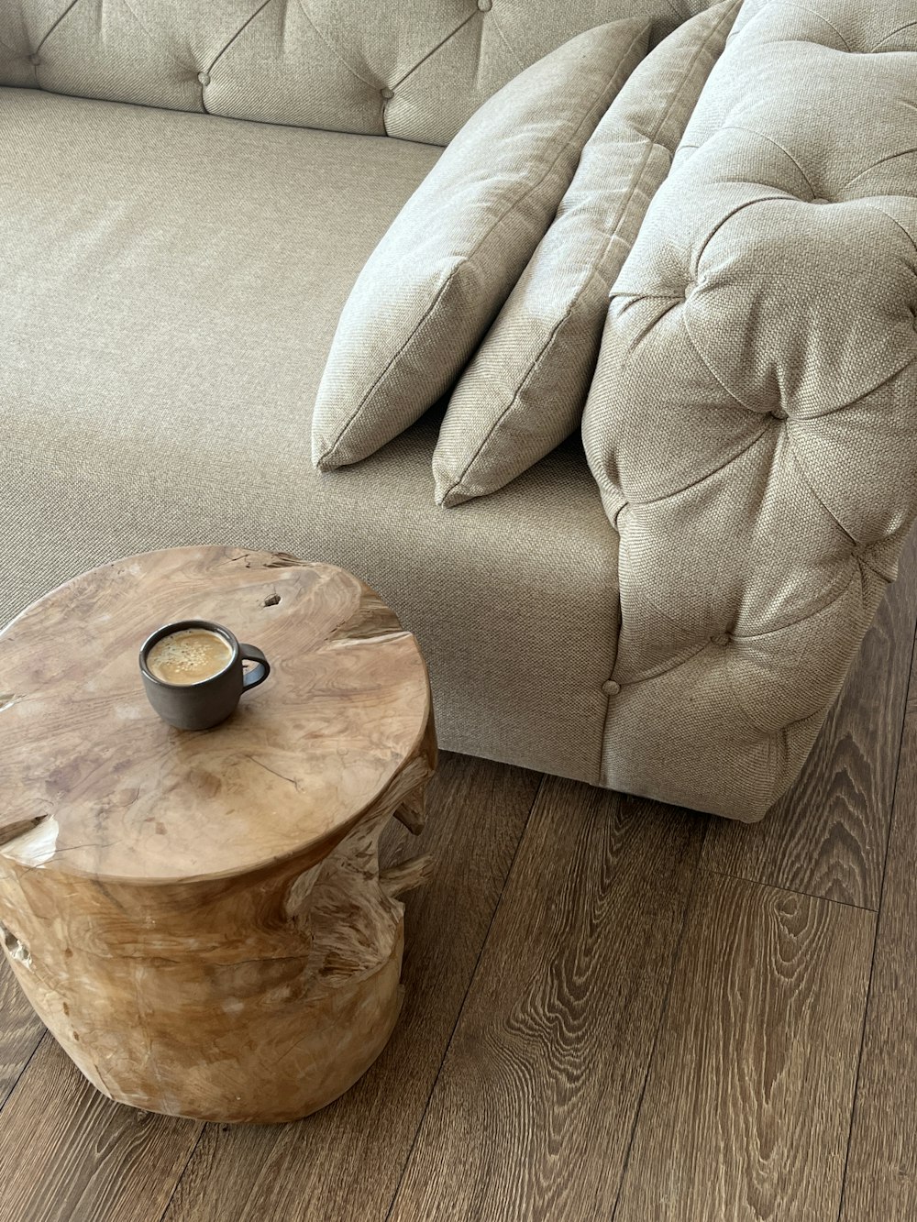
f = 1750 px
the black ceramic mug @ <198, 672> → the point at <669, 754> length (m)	0.51
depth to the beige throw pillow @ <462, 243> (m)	1.58
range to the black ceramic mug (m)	1.37
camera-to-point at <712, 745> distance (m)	1.64
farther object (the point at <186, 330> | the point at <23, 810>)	point at <186, 330>
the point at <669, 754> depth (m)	1.67
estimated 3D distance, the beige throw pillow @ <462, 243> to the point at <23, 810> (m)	0.64
